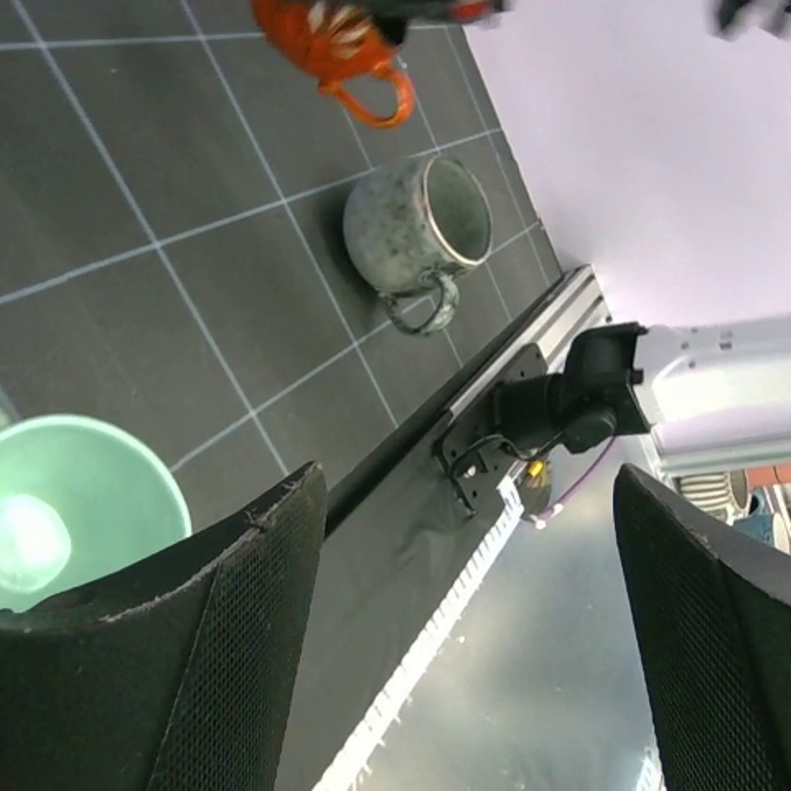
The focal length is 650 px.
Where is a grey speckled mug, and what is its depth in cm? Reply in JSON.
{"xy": [417, 221], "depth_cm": 41.8}
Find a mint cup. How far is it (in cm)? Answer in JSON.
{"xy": [65, 501], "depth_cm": 28.4}
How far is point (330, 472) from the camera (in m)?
0.43
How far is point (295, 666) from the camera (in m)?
0.12
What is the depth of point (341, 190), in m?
0.48
